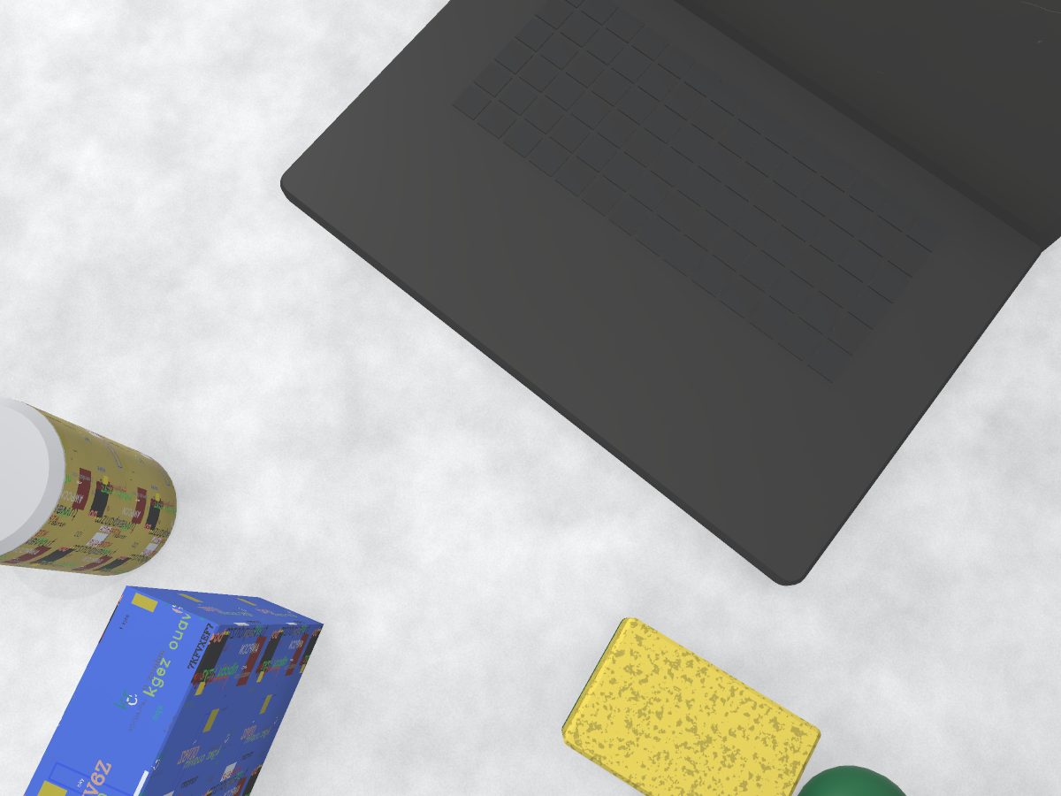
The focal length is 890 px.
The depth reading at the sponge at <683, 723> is 0.408 metres.
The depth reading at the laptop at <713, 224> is 0.493 metres.
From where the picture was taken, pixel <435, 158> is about 0.506 metres away.
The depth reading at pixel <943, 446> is 0.475 metres.
